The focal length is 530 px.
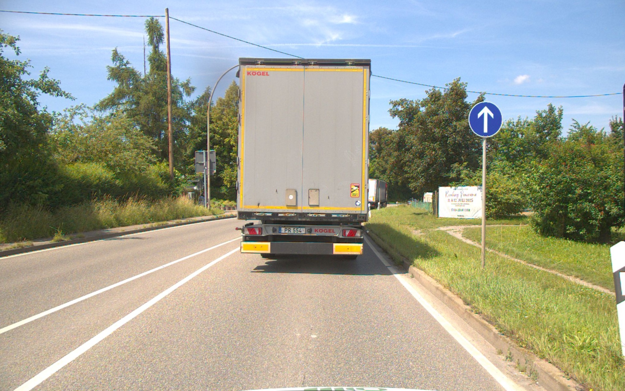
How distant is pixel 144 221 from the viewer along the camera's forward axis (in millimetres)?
23667

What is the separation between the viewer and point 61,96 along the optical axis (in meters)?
16.1

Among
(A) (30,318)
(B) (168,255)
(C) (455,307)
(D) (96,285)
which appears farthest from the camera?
(B) (168,255)

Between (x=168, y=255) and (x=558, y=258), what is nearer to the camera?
(x=168, y=255)

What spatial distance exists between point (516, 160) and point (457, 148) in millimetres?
33328

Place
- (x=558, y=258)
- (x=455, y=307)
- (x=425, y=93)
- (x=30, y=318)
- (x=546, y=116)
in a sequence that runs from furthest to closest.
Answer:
(x=546, y=116)
(x=425, y=93)
(x=558, y=258)
(x=455, y=307)
(x=30, y=318)

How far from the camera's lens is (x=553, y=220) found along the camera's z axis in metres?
20.3

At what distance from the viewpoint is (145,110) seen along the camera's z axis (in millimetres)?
35712

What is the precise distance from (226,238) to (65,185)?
247 inches

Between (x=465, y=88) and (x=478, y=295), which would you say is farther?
(x=465, y=88)

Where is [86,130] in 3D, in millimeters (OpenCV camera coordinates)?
(-11082, -2808, 25174)

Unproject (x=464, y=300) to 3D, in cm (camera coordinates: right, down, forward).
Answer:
(197, 138, 707)

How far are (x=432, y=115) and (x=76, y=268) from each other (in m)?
28.3

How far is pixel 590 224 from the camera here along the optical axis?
17549 millimetres

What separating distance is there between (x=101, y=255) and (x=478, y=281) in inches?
352

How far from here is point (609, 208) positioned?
1622cm

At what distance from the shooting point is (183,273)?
10.1 metres

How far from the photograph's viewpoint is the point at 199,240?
17.0 metres

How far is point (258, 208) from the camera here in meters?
10.1

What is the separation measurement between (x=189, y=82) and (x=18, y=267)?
32.1m

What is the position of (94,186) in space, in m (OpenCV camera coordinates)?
(-9.04, -0.22, 21.31)

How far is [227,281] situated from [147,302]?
1.99 meters

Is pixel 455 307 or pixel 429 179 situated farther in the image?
pixel 429 179
